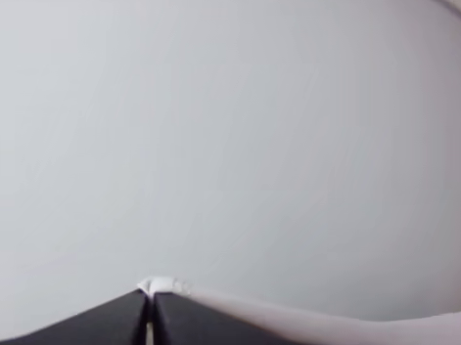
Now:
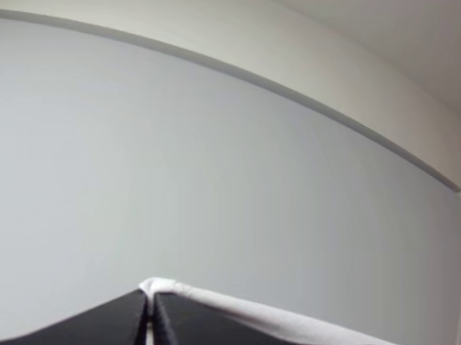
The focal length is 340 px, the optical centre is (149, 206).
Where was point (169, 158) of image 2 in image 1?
[179, 21]
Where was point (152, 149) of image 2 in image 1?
[155, 13]
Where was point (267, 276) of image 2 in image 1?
[321, 147]
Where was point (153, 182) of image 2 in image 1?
[164, 51]
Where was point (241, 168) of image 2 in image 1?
[268, 22]
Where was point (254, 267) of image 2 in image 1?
[305, 137]
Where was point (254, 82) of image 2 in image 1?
out of view
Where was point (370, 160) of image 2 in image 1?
[408, 13]
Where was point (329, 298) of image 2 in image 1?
[391, 170]
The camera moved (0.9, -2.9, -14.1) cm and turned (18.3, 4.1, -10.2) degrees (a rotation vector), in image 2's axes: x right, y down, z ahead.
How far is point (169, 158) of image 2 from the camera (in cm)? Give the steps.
Match in image 1: (179, 21)
Lens distortion: too large to triangulate
Estimated depth ≈ 77.2 cm
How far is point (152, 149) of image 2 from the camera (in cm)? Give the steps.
Match in image 1: (155, 13)
Lens distortion: too large to triangulate
Estimated depth ≈ 77.4 cm
